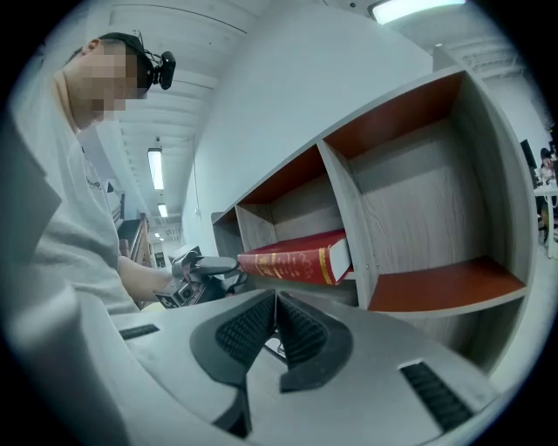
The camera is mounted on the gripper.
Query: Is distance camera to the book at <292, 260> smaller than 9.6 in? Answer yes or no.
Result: Yes
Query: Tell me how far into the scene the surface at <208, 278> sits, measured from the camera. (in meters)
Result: 0.259 m or so.
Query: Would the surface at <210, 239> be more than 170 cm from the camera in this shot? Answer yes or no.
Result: No
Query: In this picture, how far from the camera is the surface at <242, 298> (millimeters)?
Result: Depth: 83 mm.
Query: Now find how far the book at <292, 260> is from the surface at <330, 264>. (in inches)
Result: That's roughly 2.2 in.
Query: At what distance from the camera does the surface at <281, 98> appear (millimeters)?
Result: The surface at <281, 98> sits about 394 mm away.
